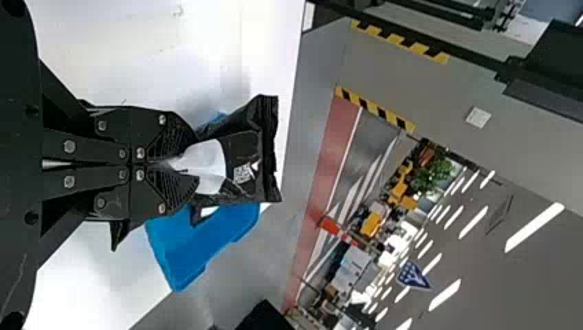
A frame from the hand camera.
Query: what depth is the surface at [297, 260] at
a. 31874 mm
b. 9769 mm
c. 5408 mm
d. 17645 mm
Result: c. 5408 mm
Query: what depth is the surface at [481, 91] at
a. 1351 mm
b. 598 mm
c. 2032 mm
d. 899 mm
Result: c. 2032 mm
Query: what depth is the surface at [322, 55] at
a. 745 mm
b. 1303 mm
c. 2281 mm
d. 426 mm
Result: c. 2281 mm
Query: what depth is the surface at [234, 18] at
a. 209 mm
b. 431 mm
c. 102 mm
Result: b. 431 mm
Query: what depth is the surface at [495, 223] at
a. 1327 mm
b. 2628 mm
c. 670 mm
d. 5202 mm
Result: d. 5202 mm
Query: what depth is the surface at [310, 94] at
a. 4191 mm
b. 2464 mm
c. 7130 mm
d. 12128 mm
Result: b. 2464 mm
